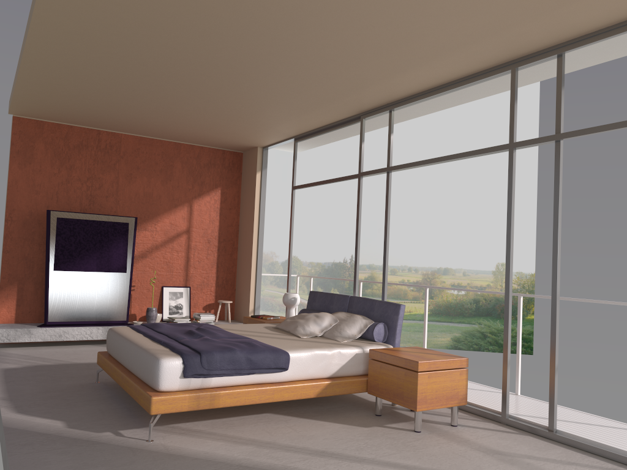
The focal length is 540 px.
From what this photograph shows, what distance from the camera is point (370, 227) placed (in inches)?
1003

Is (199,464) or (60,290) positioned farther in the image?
(60,290)

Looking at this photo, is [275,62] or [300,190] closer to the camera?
[275,62]

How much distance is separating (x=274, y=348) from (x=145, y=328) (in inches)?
62.5

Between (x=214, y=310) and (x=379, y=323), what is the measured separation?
4.48m

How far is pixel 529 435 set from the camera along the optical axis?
14.2 feet

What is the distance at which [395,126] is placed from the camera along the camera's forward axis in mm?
25581

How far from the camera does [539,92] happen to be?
24.8 m

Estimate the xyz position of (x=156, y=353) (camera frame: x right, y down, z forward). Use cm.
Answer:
(-118, 89, 408)

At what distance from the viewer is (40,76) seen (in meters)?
5.84

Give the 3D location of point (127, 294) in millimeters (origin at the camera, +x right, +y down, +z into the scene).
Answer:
(-2698, 864, 7857)

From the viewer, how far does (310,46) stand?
4.69m

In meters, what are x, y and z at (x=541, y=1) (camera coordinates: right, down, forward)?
(1.57, -1.60, 3.73)

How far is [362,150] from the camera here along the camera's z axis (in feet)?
21.7

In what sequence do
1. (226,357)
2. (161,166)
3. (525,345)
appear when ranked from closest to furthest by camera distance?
(226,357) → (161,166) → (525,345)

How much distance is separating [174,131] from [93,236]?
1.92 meters

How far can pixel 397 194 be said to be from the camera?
2538 cm

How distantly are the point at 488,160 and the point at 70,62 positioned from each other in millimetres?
22239

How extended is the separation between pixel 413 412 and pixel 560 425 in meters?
1.20

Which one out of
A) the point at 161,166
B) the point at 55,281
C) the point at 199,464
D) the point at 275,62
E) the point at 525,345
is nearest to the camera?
the point at 199,464

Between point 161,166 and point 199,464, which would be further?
point 161,166

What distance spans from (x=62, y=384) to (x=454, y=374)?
12.2ft

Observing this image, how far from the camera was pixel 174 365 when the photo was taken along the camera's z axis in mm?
3948
